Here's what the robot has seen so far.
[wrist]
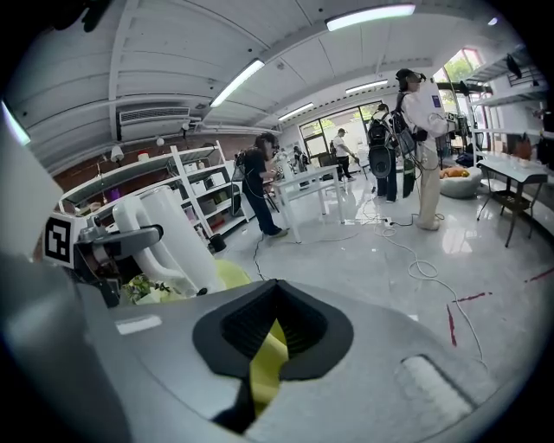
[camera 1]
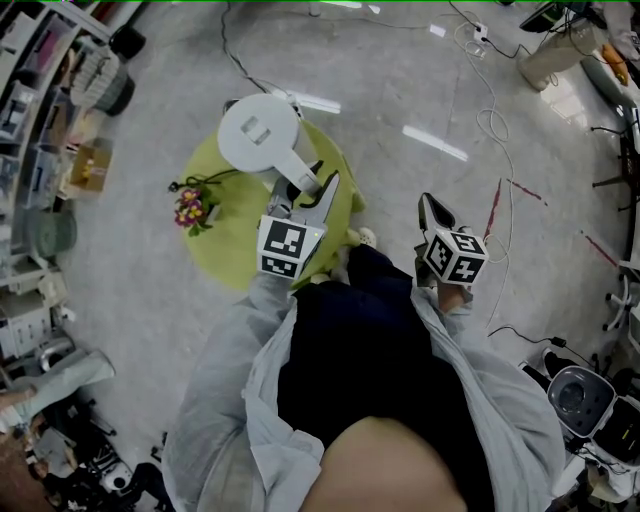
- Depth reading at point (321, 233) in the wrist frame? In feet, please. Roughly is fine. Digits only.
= 5
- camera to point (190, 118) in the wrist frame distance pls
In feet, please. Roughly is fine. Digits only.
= 6
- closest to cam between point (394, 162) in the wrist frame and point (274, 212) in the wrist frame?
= point (394, 162) in the wrist frame
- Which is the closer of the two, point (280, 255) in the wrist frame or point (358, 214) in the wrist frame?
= point (280, 255) in the wrist frame
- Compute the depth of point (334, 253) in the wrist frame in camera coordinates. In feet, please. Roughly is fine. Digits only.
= 4
